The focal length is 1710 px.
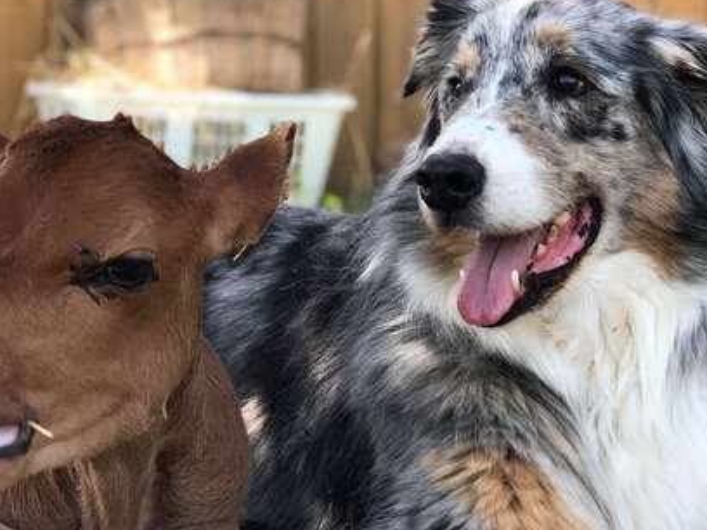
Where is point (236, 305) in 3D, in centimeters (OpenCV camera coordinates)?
(-28, 10, 410)

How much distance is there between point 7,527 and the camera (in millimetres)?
2851

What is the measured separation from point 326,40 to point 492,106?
16.3 ft

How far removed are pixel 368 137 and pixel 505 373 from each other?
5.08 m

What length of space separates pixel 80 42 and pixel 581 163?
4.75 m

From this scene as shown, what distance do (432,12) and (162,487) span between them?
4.29ft

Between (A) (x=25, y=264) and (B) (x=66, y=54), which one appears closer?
(A) (x=25, y=264)

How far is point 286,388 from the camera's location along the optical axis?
3.86 meters

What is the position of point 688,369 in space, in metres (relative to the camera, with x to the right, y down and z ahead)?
(0.65, 0.20, 3.34)

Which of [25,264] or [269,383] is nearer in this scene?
[25,264]

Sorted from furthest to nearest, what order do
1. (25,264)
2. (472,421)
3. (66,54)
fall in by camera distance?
(66,54)
(472,421)
(25,264)

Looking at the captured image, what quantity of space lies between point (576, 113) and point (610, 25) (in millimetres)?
229

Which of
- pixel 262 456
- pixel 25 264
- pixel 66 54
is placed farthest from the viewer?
pixel 66 54

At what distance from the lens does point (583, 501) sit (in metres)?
3.21

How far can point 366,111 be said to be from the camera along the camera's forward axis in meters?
8.29

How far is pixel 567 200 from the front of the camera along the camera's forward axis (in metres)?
3.19

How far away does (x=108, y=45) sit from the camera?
24.1ft

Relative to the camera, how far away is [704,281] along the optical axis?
334 cm

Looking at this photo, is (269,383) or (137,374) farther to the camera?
(269,383)

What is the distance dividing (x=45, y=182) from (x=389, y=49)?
586 cm

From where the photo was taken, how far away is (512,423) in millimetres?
3222

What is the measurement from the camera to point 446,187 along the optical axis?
121 inches

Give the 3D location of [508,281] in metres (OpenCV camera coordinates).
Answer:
(0.29, 0.03, 3.15)
